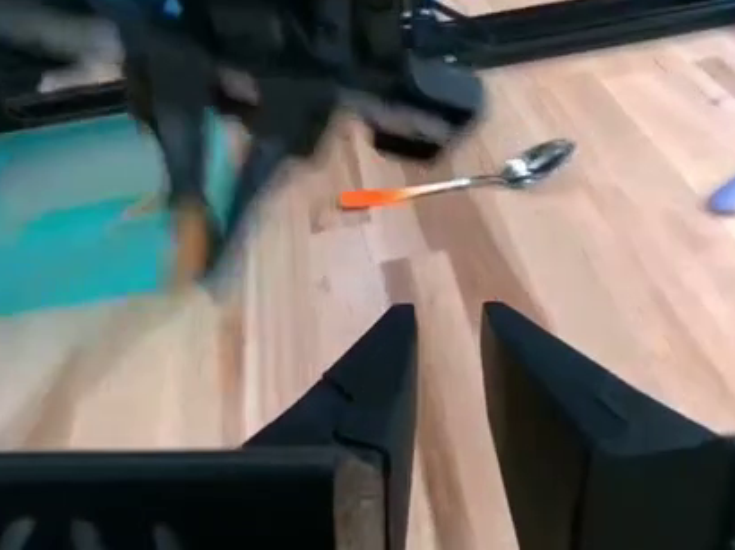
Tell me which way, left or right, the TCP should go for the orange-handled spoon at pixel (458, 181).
Right
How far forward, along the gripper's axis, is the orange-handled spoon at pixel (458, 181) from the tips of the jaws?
Roughly 31.7 cm
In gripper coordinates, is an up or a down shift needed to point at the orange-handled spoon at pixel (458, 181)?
Down
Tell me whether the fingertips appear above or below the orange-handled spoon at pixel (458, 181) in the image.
Below
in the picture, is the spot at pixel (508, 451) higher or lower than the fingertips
Lower
